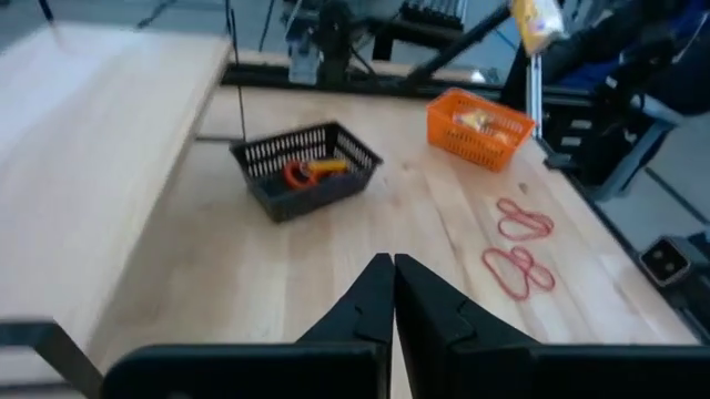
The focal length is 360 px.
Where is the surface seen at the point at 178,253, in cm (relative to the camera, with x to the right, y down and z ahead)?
(-18.6, 5.1, 37.0)

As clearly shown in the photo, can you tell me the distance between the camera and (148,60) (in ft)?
1.191

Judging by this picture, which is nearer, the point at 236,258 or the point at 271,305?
the point at 271,305

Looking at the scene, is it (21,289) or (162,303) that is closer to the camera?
(21,289)

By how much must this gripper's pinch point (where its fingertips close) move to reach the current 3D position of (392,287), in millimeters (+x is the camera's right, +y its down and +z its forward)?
(-2, 0, -28)

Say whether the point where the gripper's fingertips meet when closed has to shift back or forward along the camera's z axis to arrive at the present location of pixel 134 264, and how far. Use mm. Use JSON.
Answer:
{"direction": "forward", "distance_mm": 80}

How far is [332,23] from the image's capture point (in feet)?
1.987

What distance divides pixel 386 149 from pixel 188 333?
0.373 metres

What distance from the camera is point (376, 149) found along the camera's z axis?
55.8 cm

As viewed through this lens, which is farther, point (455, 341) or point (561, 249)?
point (561, 249)

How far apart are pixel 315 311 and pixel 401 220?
0.164 metres

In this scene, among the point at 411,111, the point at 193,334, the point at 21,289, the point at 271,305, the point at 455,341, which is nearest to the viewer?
the point at 455,341

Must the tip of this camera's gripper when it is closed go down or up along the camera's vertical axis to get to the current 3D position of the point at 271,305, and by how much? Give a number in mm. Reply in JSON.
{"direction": "down", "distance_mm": 77}

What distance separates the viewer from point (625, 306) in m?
0.388

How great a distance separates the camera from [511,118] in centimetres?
58.8

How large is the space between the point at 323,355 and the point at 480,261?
407 mm

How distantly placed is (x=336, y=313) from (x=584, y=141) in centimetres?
90.4

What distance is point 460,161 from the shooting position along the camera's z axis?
0.559 metres

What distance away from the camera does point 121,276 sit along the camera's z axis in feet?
0.587

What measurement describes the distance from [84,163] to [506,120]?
0.569 meters

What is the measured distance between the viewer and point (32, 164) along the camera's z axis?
0.756 feet

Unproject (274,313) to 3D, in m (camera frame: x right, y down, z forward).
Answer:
(-0.077, 0.102, 0.334)

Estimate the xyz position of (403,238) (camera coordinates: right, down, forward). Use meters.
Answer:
(0.053, 0.041, 0.423)

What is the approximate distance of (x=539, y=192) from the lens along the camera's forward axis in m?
0.524

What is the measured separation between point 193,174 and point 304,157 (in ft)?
0.475

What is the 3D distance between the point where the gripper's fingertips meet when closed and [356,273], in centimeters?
27.6

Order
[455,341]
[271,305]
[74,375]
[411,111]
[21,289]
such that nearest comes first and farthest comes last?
[455,341]
[74,375]
[21,289]
[271,305]
[411,111]
